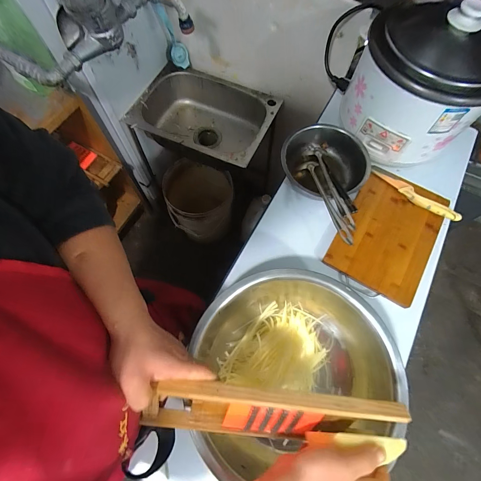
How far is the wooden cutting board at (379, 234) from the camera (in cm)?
65.4
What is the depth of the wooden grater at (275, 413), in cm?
36.9
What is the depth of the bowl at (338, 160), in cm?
68.8
